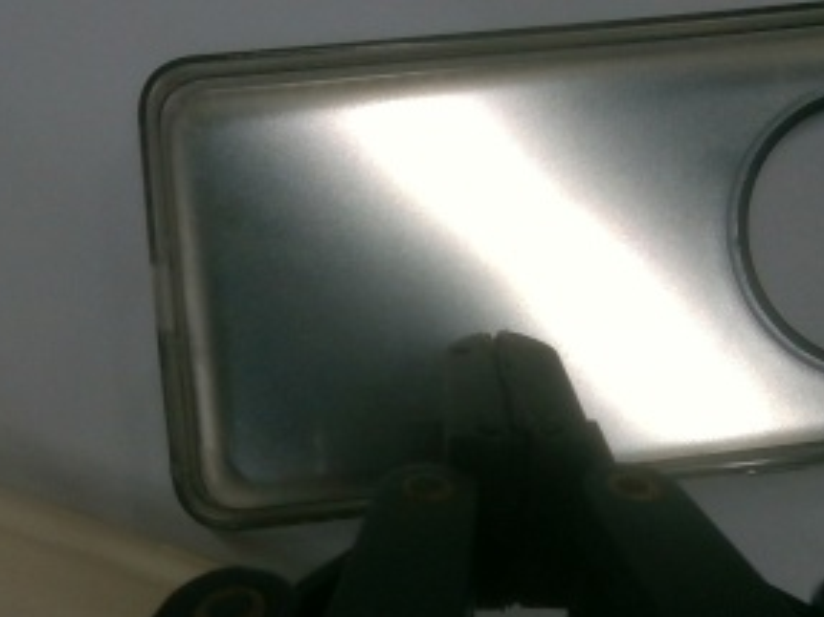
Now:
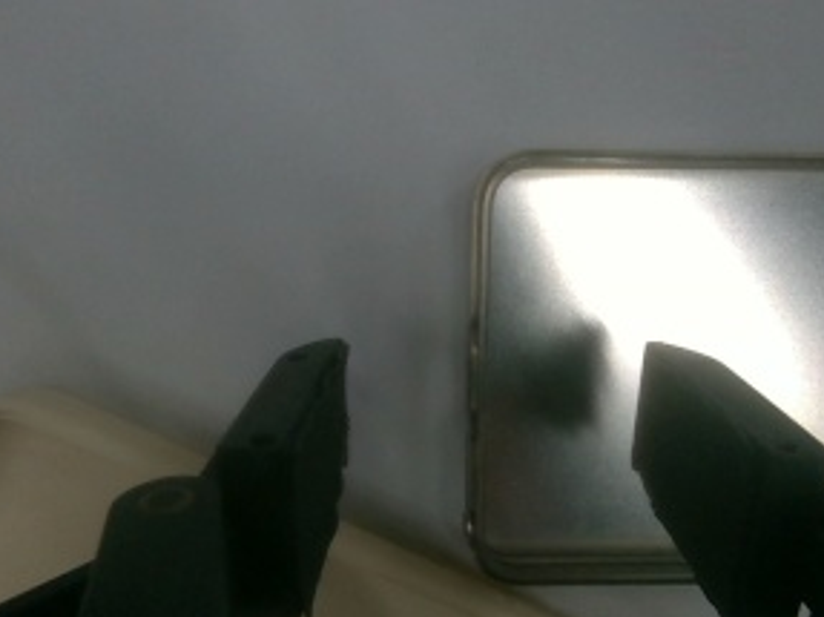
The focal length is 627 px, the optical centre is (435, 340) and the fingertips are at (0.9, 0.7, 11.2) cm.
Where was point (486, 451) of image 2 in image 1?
[182, 375]
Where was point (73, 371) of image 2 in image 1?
out of view
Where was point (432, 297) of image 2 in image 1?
[128, 240]
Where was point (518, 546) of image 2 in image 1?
[243, 489]
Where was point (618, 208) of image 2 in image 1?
[317, 118]
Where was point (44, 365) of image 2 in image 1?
out of view
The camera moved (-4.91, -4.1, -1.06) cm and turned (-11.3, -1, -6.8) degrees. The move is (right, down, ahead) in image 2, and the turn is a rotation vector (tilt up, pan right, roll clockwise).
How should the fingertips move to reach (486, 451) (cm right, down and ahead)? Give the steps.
In image 1: (182, 375)
Lens distortion: small
Corrected for the turn = (182, 375) rotated by (11.3, 1, 6.8) degrees = (196, 221)
Parallax in x = 196 − 486 = -290 px
Pixels from centre = 196 − 435 = -239 px
Depth = (focal length × move right − pixels from centre × move ahead) / parallax = (627 × (-4.91) − (-239) × (-1.06)) / (-290) = (-3078.57 − 253.34) / (-290) = -3331.91 / (-290) = 11.5 cm
Right of the camera = (x − centre x) × depth / focal length = (486 − 435) × 11.5 / 627 = 0.9 cm
Down from the camera = (y − centre y) × depth / focal length = (451 − 340) × 11.5 / 627 = 2.0 cm
Offset = (right, down, depth) − fingertips = (0.9, 2.0, 11.5) − (0.9, 0.7, 11.2) = (0.0, 1.3, 0.3) cm
Would the fingertips close on that exact spot? maybe
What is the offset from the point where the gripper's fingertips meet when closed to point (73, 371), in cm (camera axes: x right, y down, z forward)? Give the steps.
In image 1: out of view, so can't triangulate
Depth by eye ≈ 12.1 cm
Right of the camera = (x − centre x) × depth / focal length = (73 − 435) × 12.1 / 627 = -7.0 cm
Down from the camera = (y − centre y) × depth / focal length = (371 − 340) × 12.1 / 627 = 0.6 cm
Offset = (right, down, depth) − fingertips = (-7.0, 0.6, 12.1) − (0.9, 0.7, 11.2) = (-7.9, -0.1, 0.9) cm
Would the fingertips close on that exact spot? no
